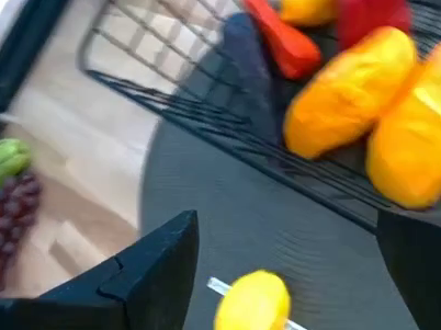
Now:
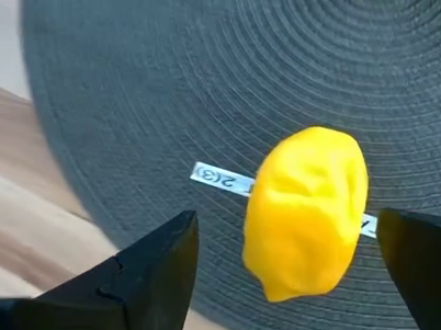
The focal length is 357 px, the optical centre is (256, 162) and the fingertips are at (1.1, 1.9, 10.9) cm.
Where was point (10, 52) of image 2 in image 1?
[131, 201]
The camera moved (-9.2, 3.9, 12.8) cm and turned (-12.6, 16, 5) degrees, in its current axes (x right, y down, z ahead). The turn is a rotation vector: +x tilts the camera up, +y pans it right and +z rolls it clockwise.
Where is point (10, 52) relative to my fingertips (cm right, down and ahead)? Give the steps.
Match in image 1: (131, 201)
Lens distortion: small
With the camera's turn undone = (131, 201) rotated by (12.6, -16, -5) degrees = (5, 139)
Disparity in y = 139 − 52 = 87 px
Pixels from centre = 139 − 162 = -23 px
Depth = (focal length × move down − pixels from centre × move ahead) ÷ disparity = (357 × 3.9 − (-23) × 12.8) ÷ 87 = (1392.3 − (-294.4)) ÷ 87 = 1686.7 ÷ 87 = 19.4 cm
Right of the camera ≈ -13.6 cm
Down from the camera ≈ -6.1 cm
From the fingertips = (right, down, depth) − fingertips = (-13.6, -6.1, 19.4) − (1.1, 1.9, 10.9) = (-14.7, -8.0, 8.5) cm
Would the fingertips close on that exact spot? no
